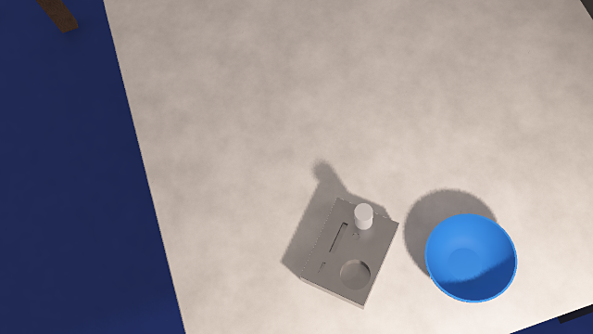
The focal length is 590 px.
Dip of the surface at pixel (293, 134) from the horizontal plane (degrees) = 0
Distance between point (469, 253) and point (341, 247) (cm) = 19.8
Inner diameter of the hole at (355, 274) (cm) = 4.5
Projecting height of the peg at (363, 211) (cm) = 4.9
